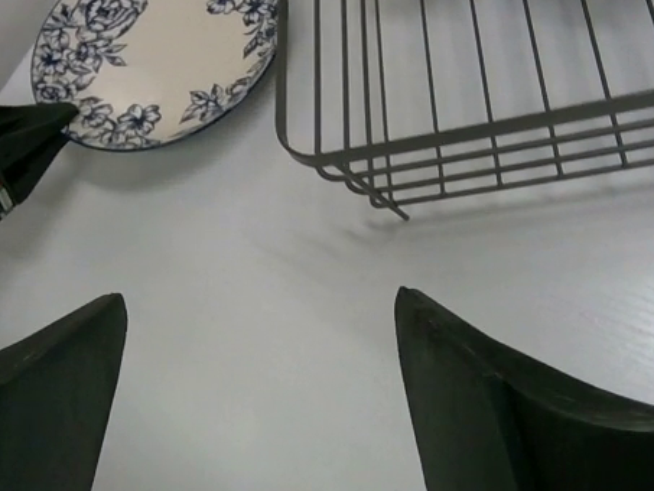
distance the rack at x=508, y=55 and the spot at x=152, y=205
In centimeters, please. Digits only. 27.1
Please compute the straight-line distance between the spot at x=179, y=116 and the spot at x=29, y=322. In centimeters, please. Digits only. 20.1
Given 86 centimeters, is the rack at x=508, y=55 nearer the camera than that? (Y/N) Y.
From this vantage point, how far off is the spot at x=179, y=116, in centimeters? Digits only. 43.5
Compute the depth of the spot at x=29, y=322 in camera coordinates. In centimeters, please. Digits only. 43.2
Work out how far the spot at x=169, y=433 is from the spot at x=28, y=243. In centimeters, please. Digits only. 22.5
